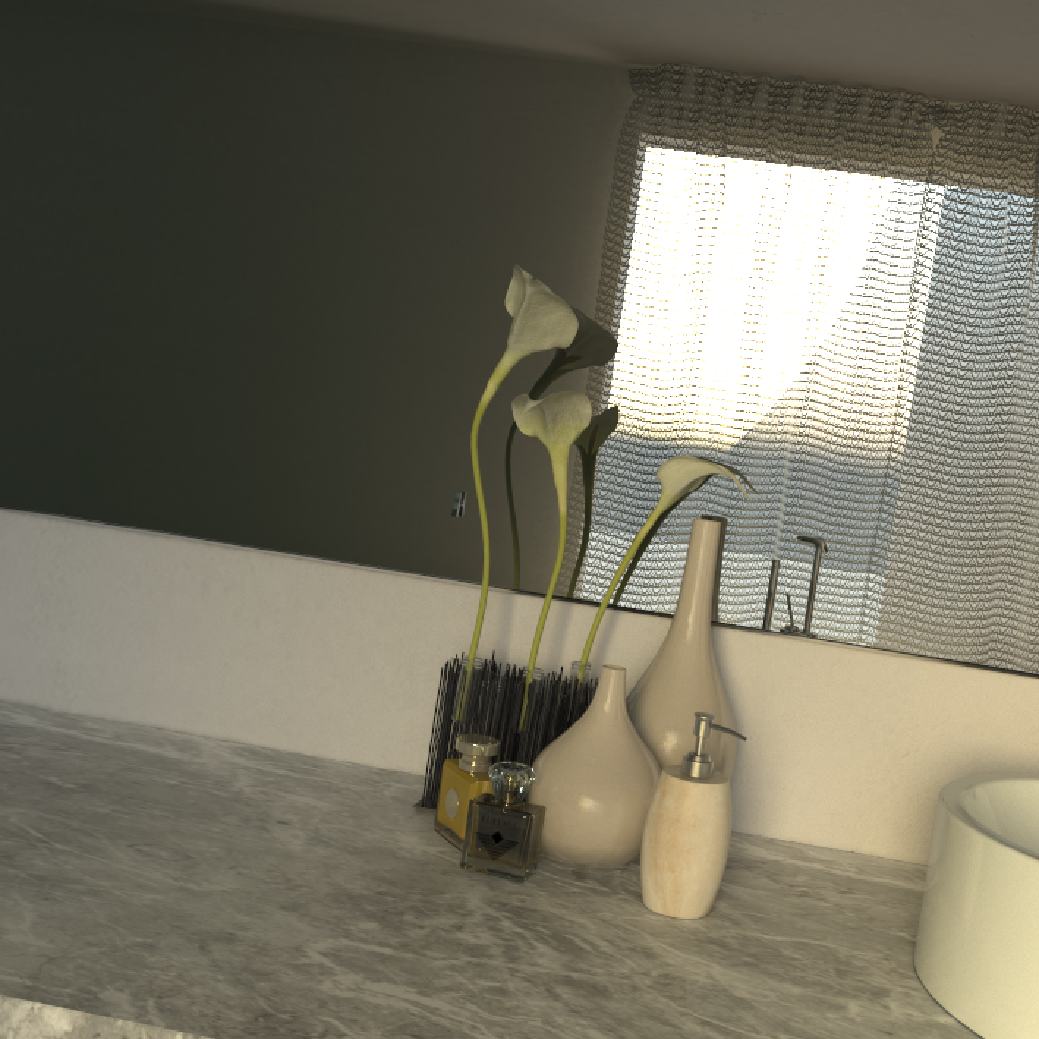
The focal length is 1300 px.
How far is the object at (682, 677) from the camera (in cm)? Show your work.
Opposite edges: (717, 572), (541, 841)
Physical size ≈ 28.8 cm
Apparent size = sqrt((717 - 541)^2 + (841 - 572)^2) = 321 px
Distance = focal length * physical size / apparent size = 1300 * 28.8 / 321 = 116.6 cm
